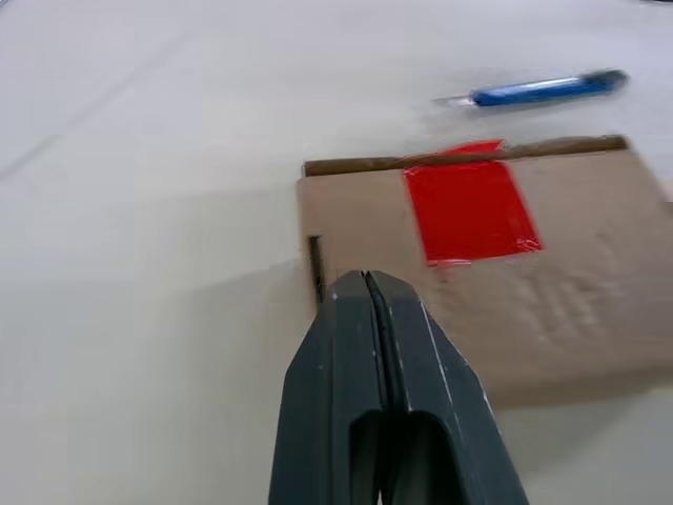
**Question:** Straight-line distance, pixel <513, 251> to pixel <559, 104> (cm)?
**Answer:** 19.2 centimetres

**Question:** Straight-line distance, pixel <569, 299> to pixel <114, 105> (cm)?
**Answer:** 29.0 centimetres

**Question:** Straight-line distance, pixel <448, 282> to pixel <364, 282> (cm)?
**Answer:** 5.6 centimetres

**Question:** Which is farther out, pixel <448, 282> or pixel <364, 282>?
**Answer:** Pixel <448, 282>

